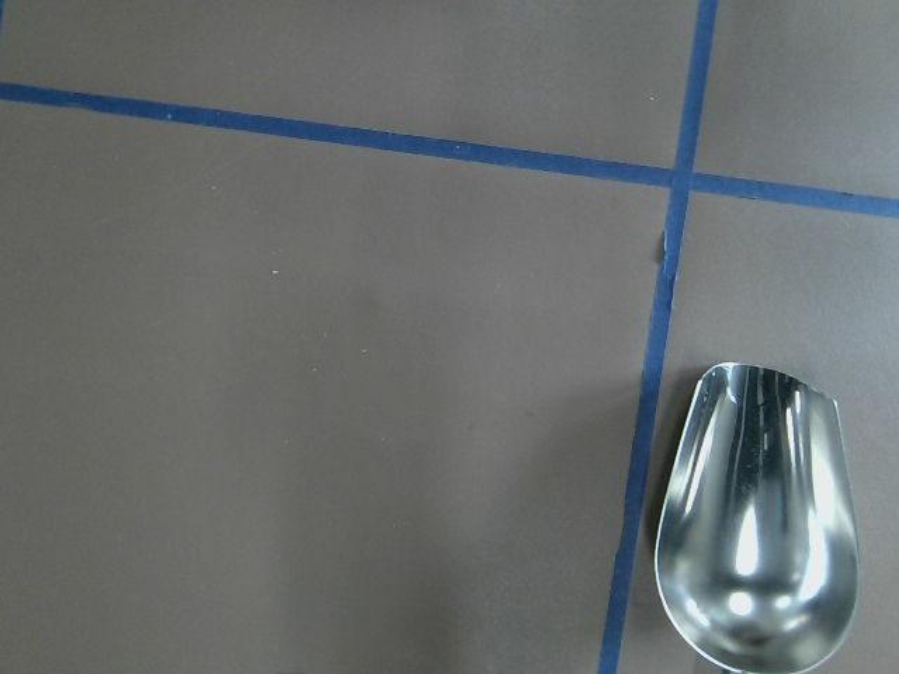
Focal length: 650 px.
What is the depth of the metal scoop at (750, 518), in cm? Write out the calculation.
Real size ≈ 9.7 cm
Endpoints: (663, 506), (856, 534)
Size in the image = √((856 - 663)² + (534 - 506)²) = 195 px
Distance = focal length · real size / size in the image = 650 · 9.7 / 195 = 32.3 cm
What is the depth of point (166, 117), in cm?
36.7
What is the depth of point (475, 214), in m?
0.36
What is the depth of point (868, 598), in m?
0.34
